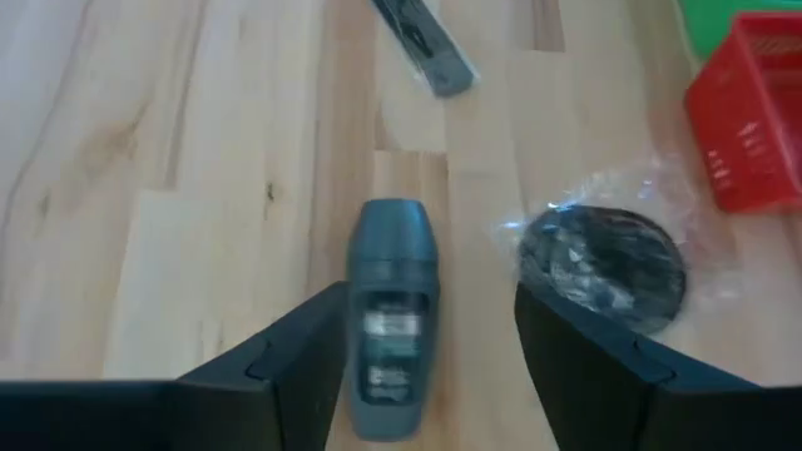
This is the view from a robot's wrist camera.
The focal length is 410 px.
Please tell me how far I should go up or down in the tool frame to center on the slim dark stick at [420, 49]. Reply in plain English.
The up/down offset of the slim dark stick at [420, 49] from the tool axis, in the tool frame, is 7.6 cm up.
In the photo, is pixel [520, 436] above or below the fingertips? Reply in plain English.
In the photo, pixel [520, 436] is below the fingertips.
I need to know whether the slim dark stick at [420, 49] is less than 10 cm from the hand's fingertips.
Nope
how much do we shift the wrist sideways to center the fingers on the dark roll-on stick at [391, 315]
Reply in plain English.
Roughly 1.6 cm left for the dark roll-on stick at [391, 315].
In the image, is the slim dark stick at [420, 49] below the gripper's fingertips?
Nope.
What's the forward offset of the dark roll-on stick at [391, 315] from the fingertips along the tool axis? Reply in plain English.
About 5.7 cm.
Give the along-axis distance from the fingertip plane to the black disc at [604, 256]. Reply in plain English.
Estimated 11.4 cm.
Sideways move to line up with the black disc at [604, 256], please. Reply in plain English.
10.3 cm right to line up with the black disc at [604, 256].
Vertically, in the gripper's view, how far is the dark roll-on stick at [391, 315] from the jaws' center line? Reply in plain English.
Shift 4.0 cm down to line up.
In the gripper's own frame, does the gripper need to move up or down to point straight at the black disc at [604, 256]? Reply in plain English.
In the gripper frame, pointing straight at the black disc at [604, 256] requires the gripper to move down.
